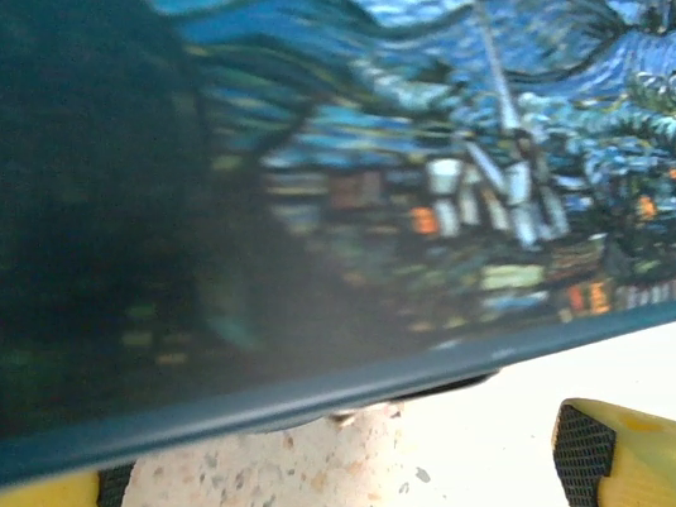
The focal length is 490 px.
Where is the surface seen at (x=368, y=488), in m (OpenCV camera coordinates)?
(0.007, 0.055, 0.116)

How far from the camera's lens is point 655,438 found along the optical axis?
7.3 cm

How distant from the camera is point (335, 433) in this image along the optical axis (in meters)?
0.116

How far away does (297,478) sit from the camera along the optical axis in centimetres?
11.0

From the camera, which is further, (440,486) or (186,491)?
(440,486)

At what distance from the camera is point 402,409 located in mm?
125

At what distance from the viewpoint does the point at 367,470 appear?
117 mm

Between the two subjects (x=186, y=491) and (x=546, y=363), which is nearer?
(x=186, y=491)

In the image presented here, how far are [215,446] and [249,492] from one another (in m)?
0.012

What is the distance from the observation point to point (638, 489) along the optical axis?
0.069m

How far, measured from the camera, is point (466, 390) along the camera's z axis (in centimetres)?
13.5

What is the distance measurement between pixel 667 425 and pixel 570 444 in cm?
1.7

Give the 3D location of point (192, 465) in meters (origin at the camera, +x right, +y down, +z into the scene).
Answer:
(-0.030, 0.043, 0.101)

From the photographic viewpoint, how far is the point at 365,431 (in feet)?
0.392

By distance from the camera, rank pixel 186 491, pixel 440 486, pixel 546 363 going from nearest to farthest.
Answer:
1. pixel 186 491
2. pixel 440 486
3. pixel 546 363

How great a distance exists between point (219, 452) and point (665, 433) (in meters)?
0.081

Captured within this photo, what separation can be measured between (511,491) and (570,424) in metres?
0.056
